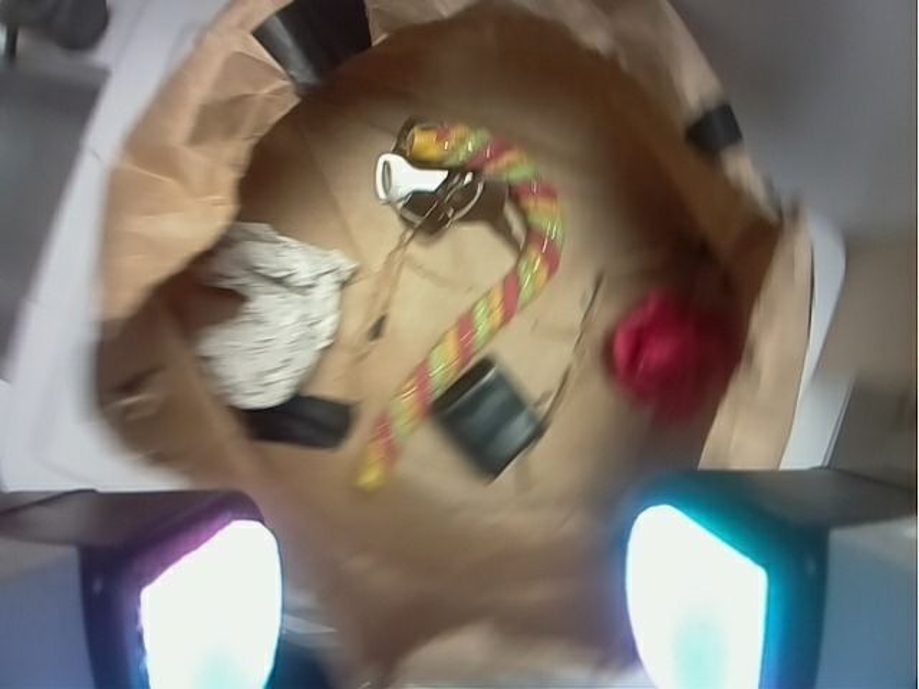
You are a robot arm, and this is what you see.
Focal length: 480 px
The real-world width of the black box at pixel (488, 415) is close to 4.6 cm.
